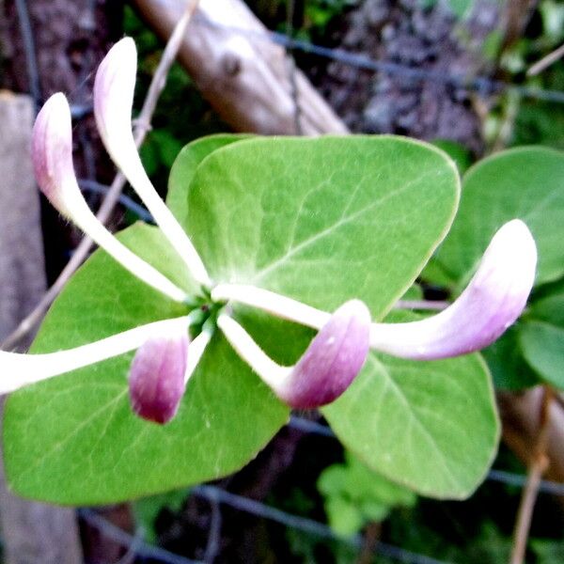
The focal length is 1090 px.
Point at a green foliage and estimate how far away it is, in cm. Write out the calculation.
Location: (322, 215)
Opposite edges: (189, 217), (452, 213)
Apparent span = √((452 − 189)² + (217 − 213)²) = 263 px
Real span ≈ 3.7 cm
Depth = focal length × real span / apparent span = 1090 × 3.7 / 263 = 15.3 cm
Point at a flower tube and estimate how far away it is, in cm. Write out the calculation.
Location: (446, 326)
Opposite edges: (211, 298), (530, 289)
Apparent span = √((530 − 211)² + (298 − 289)²) = 319 px
Real span ≈ 3.8 cm
Depth = focal length × real span / apparent span = 1090 × 3.8 / 319 = 13.0 cm
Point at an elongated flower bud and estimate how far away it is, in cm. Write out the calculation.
Location: (126, 147)
Opposite edges: (103, 58), (203, 284)
Apparent span = √((203 − 103)² + (284 − 58)²) = 247 px
Real span ≈ 3.3 cm
Depth = focal length × real span / apparent span = 1090 × 3.3 / 247 = 14.6 cm
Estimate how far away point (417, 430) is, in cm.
18.6
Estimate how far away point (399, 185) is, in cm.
15.0
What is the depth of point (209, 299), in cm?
16.0
